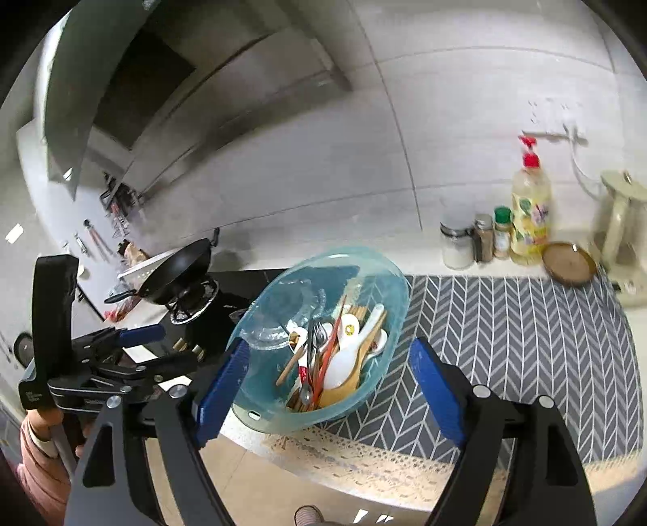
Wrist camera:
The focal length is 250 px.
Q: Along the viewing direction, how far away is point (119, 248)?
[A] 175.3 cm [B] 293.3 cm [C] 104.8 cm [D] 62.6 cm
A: C
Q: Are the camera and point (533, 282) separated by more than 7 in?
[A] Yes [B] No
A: A
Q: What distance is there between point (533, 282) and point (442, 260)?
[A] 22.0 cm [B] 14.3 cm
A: A
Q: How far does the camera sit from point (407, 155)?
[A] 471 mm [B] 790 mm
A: A
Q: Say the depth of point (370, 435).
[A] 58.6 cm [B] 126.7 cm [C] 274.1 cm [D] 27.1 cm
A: D
